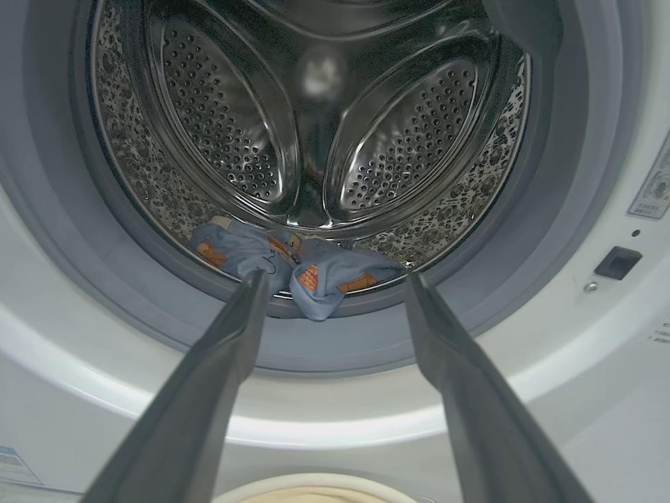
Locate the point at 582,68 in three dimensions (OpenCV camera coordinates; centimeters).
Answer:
(11.0, -8.2, 14.2)

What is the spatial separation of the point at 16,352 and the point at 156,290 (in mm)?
104

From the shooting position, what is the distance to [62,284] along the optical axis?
0.736 ft

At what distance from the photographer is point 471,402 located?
6.6cm

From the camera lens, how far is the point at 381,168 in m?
0.540

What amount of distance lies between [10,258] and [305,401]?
0.236 m

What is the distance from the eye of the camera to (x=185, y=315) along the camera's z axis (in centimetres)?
27.0

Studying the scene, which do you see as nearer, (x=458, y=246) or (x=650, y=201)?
(x=650, y=201)

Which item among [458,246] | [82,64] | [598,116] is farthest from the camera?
[458,246]

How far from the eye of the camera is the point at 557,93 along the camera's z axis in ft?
0.554

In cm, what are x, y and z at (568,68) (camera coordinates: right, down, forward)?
(11.1, -8.8, 15.3)

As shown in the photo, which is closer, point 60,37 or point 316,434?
point 60,37

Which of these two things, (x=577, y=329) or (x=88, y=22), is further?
(x=577, y=329)

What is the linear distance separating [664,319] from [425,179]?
0.382 metres

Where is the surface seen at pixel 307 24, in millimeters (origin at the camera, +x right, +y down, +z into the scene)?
(-34, -282, 416)

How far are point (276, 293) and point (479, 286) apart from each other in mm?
177

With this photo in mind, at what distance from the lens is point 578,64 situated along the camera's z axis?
0.473ft

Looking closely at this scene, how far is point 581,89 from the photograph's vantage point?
5.87 inches

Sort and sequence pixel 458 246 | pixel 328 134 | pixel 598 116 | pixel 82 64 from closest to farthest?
pixel 598 116
pixel 82 64
pixel 458 246
pixel 328 134

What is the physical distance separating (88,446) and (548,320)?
1.380ft

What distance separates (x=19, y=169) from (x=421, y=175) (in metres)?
0.486

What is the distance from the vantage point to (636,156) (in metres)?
0.163

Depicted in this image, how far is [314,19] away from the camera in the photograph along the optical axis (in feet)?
1.350
